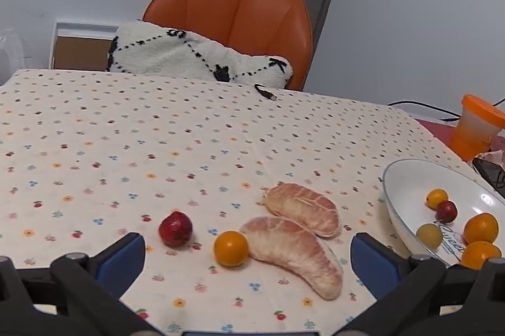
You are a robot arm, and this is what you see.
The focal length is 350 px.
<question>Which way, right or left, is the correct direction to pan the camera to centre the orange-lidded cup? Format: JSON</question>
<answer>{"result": "right"}</answer>
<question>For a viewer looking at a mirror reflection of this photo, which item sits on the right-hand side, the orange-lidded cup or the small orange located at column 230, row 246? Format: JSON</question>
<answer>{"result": "the small orange"}</answer>
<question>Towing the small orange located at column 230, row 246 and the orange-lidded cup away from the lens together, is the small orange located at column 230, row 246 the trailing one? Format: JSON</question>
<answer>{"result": "yes"}</answer>
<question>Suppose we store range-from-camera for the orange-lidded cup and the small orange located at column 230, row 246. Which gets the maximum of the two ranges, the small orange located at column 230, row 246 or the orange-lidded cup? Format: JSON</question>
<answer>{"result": "the orange-lidded cup"}</answer>
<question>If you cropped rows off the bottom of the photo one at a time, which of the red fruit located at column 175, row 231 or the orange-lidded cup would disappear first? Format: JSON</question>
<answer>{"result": "the red fruit"}</answer>
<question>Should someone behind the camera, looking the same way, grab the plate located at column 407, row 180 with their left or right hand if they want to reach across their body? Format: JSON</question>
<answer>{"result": "left"}</answer>
